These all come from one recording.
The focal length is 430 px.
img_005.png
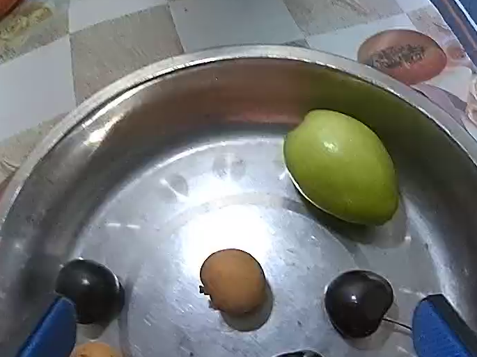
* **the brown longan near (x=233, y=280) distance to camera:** 0.160 metres.
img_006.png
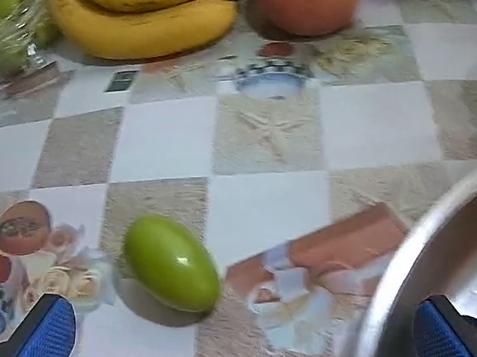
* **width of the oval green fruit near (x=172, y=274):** 0.034 metres.
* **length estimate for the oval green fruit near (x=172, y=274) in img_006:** 0.056 metres.
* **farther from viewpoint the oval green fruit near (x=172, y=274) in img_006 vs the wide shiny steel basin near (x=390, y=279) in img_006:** The oval green fruit.
